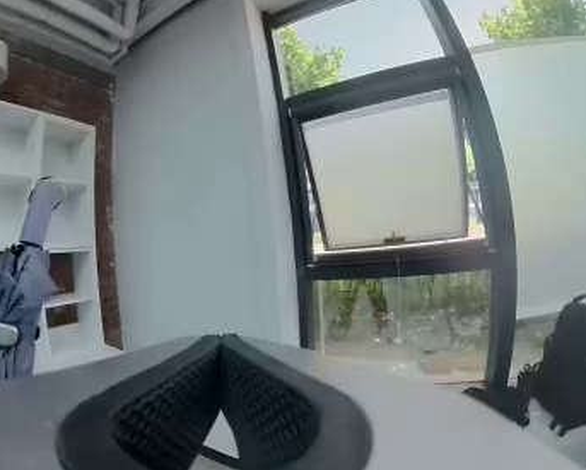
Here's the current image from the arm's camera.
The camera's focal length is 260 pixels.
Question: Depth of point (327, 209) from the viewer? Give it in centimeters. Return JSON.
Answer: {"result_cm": 142.3}

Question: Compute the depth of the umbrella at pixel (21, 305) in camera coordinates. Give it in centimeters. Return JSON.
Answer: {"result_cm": 17.5}

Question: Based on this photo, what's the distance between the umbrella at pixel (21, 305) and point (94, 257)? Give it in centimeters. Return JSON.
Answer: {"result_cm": 109.2}

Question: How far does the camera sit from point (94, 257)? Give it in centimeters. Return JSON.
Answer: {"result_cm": 102.7}

